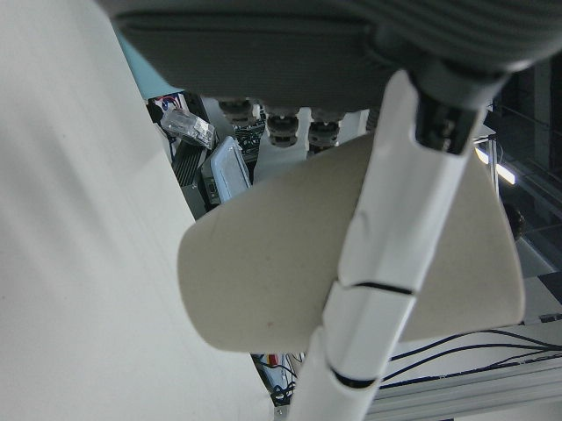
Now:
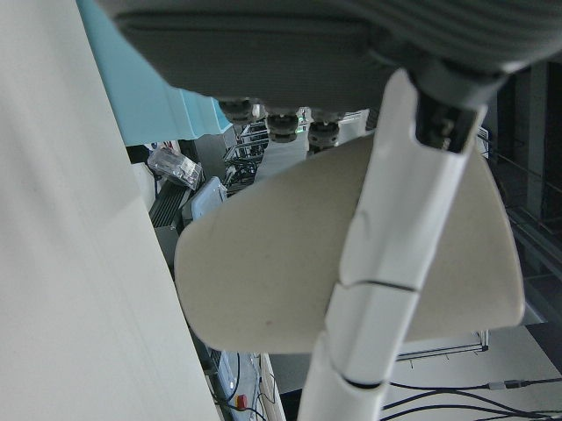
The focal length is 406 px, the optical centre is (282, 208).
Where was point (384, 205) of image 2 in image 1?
moved
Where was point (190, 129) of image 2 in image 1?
hidden
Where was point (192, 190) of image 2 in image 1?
[209, 150]
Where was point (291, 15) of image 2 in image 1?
on the gripper
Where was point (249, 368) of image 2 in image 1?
hidden
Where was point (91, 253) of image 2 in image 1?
[124, 203]
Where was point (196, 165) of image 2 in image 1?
[209, 125]
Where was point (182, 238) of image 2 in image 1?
moved
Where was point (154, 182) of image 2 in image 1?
[169, 145]
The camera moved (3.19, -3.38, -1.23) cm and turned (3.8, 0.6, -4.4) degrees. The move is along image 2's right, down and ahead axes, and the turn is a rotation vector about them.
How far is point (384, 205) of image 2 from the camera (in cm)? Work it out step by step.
Match in image 1: it moved, so can't triangulate
Depth by eye ≈ 8.1 cm
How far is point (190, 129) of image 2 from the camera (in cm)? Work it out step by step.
Match in image 1: hidden, so can't triangulate
Depth by eye ≈ 47.9 cm
